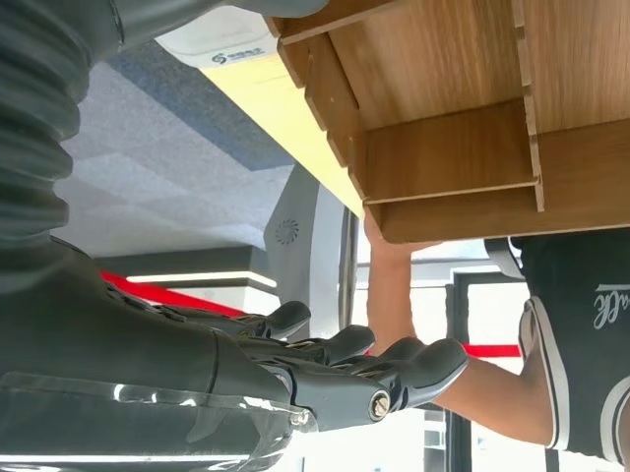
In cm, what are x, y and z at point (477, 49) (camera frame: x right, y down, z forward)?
(8.6, -9.8, 21.6)

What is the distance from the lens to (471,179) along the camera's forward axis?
226 mm

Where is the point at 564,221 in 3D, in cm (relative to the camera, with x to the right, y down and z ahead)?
(13.5, -0.8, 21.8)

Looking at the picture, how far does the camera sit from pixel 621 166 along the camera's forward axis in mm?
212

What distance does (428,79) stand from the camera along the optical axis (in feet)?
0.774

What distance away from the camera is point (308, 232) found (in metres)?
1.434

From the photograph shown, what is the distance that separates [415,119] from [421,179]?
0.138ft

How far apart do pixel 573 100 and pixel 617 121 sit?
0.029 m

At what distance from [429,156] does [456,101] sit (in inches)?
1.39

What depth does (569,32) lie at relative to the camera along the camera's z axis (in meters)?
0.196

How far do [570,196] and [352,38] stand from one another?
0.483 feet

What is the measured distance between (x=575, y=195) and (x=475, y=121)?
0.069 metres

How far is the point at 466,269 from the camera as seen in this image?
3.292m

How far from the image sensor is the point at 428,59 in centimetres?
22.7

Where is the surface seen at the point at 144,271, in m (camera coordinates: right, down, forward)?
(-1.528, 0.325, 3.965)

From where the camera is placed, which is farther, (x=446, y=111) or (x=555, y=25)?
(x=446, y=111)

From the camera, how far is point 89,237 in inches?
144.95

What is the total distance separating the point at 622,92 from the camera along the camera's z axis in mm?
210

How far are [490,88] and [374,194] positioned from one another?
0.290 feet
